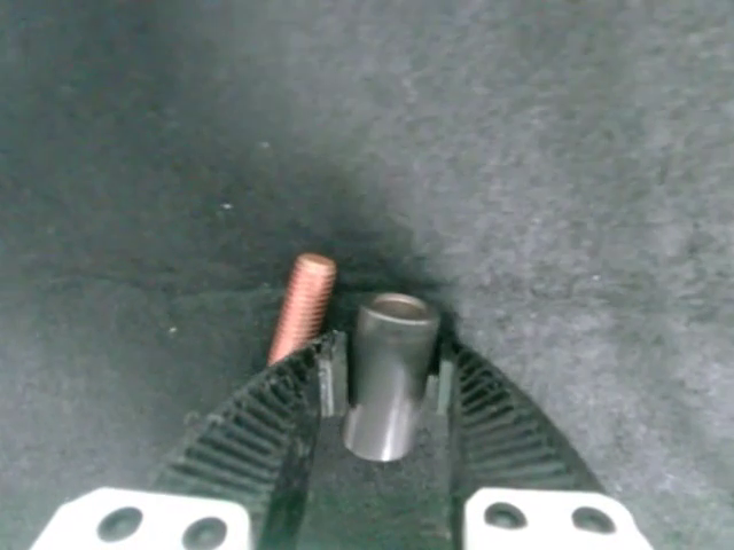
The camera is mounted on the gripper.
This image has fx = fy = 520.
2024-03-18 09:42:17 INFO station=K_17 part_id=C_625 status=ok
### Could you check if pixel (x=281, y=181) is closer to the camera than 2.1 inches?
nope

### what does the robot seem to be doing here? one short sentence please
the gripper seems to be picking up or holding a small metal part.

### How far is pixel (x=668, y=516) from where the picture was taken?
5.7 inches

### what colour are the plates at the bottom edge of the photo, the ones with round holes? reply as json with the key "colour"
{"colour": "white"}

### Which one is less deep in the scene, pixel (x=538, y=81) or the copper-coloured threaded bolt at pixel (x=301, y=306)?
pixel (x=538, y=81)

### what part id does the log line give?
C_625

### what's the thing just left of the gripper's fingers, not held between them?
a copper-coloured threaded rod or bolt

